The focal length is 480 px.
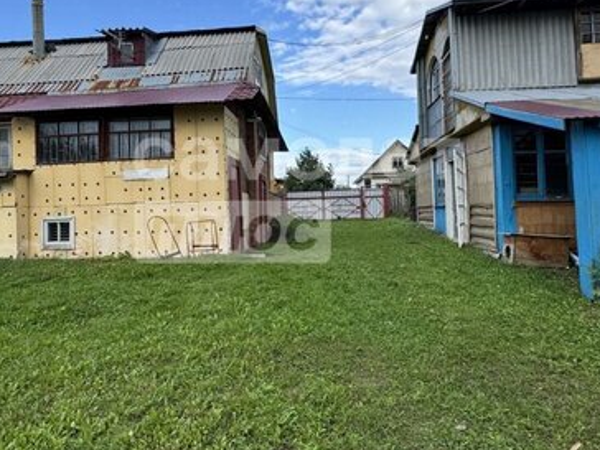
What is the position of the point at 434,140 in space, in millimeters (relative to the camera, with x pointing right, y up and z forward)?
(4074, 2595, 14633)

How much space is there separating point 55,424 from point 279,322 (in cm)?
265

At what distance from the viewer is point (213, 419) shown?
321cm

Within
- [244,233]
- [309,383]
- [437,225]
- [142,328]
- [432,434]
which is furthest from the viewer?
[437,225]

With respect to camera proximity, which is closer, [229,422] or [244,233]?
[229,422]

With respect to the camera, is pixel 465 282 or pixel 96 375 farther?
pixel 465 282

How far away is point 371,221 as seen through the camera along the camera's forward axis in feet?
79.6

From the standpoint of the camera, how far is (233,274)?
8.76 metres

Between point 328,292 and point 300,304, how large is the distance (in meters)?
0.79

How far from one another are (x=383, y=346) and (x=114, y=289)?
4.81 metres

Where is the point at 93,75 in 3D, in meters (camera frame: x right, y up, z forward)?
(-5.90, 4.29, 13.30)

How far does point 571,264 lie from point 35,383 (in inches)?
328

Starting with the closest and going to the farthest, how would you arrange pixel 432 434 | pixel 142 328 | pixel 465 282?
pixel 432 434 → pixel 142 328 → pixel 465 282

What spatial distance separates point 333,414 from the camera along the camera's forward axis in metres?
3.30

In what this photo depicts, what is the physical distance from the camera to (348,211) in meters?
28.5

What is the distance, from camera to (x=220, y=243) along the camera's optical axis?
37.9ft

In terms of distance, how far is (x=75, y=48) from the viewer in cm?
1501

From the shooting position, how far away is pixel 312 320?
5.51 meters

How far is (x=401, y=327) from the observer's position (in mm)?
5221

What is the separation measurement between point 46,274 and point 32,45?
1036 cm

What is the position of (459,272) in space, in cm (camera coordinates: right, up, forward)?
(259, -75, 810)

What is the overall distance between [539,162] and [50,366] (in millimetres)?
9032

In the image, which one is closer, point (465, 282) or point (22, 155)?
point (465, 282)
